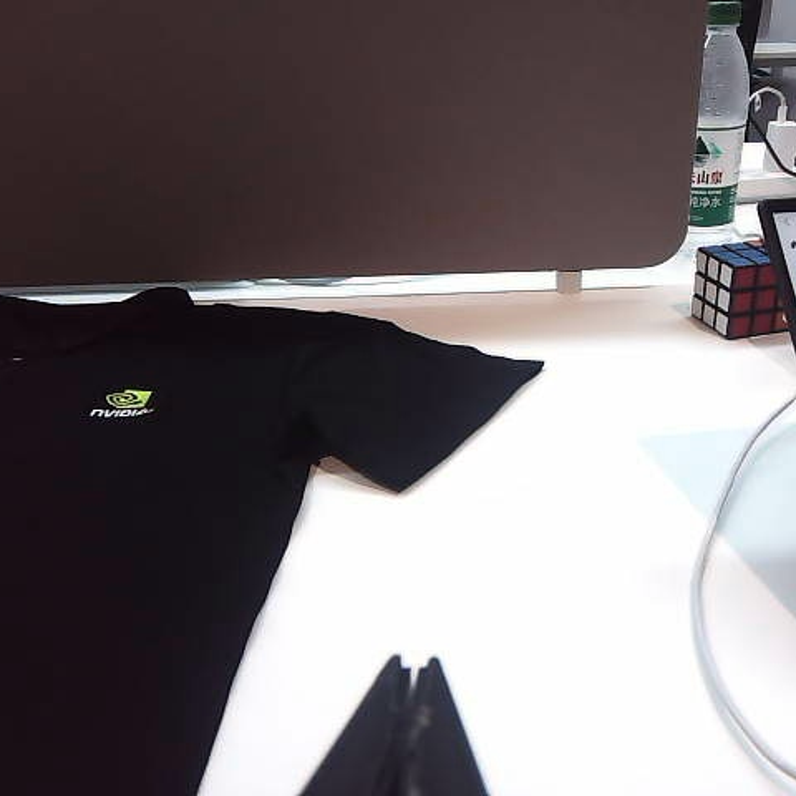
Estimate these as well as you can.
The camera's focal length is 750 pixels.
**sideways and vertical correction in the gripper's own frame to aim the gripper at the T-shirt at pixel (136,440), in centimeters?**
left 21.0, down 18.1

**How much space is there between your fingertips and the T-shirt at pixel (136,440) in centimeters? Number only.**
41.6

